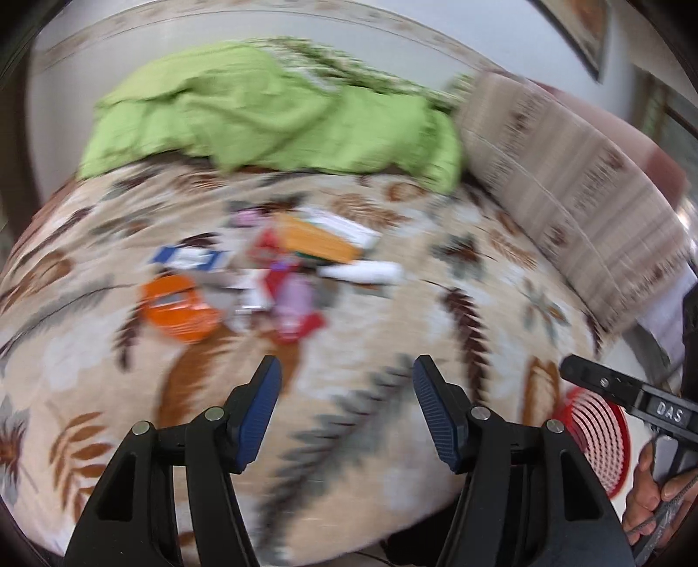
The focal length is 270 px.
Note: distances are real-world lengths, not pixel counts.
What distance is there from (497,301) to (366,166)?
0.470m

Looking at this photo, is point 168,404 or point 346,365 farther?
point 346,365

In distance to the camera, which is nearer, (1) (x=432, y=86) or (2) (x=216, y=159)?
(2) (x=216, y=159)

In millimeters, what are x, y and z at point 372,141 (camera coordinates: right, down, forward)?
(62, -387, 616)

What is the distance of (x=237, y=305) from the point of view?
255mm

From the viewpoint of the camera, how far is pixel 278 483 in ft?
0.537

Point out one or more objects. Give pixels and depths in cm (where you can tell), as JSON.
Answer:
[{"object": "green blanket", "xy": [270, 113], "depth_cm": 49.1}, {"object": "orange wrapper", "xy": [179, 309], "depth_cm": 20.5}, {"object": "striped pillow", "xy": [567, 174]}, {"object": "blue-white packet", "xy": [187, 257], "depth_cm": 27.2}, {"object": "orange box", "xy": [319, 239], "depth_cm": 30.6}, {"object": "leaf-patterned bedspread", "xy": [393, 305], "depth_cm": 33.4}]

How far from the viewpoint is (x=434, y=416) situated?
0.273 ft

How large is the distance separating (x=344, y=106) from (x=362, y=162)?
173 millimetres

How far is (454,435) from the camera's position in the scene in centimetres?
6.5

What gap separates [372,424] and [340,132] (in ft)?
2.129

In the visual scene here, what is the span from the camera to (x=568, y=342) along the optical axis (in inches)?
13.78

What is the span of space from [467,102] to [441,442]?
0.890 metres

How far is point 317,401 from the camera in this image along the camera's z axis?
22.2 cm

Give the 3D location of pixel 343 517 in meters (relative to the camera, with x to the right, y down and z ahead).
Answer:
(-0.004, 0.182, 0.159)

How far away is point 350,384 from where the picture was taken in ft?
0.795

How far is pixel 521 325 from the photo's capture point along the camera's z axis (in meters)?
0.350

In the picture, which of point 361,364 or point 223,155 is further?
point 223,155
